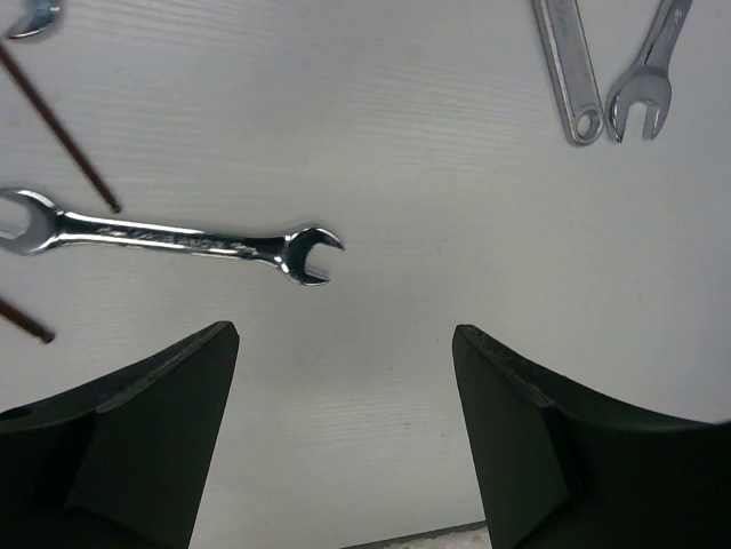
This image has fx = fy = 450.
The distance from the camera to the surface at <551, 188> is 30.3 centimetres.
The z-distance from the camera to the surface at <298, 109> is 24.2 centimetres.
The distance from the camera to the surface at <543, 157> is 29.3 centimetres.
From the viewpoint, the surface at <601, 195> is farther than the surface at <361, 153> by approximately 5.8 centimetres.
